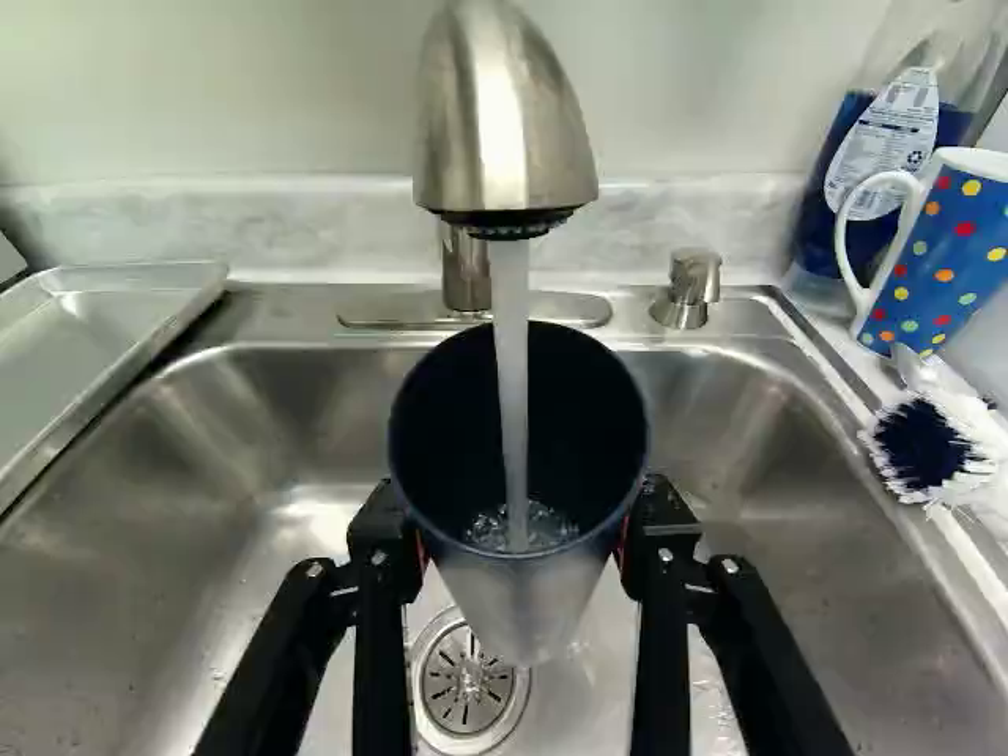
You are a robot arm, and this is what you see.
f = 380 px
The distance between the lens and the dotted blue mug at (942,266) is 25cm.
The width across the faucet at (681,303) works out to 4cm.
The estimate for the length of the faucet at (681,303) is 7cm.
